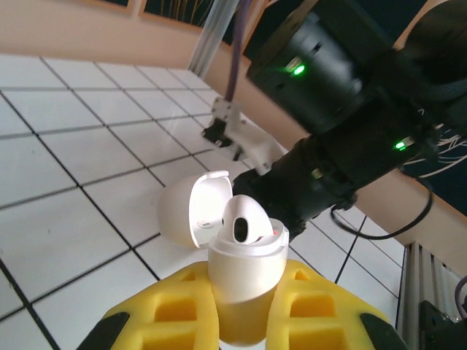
Can you tell how far the white earbud is from the camera? Roughly is fine. Spell it out.
=> Seven centimetres.
